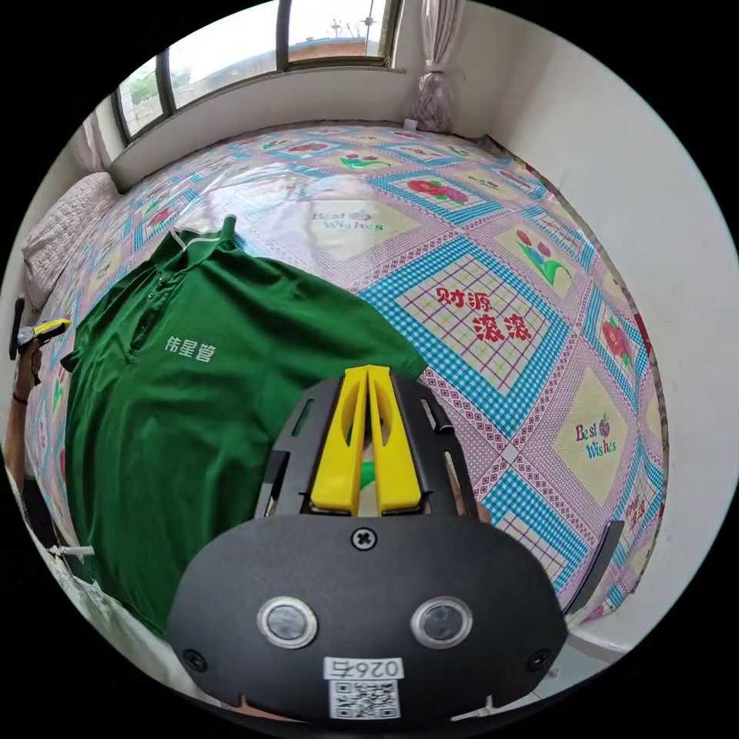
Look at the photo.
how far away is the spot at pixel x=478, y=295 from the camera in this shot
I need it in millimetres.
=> Approximately 294 mm.
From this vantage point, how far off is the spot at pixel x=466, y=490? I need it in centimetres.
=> Approximately 6.1 cm.
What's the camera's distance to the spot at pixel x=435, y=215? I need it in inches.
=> Approximately 14.3 in.
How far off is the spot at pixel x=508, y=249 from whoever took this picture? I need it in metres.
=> Approximately 0.347 m.
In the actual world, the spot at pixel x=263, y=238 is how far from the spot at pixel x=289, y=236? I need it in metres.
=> Approximately 0.053 m.
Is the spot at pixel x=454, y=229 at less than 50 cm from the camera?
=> Yes.
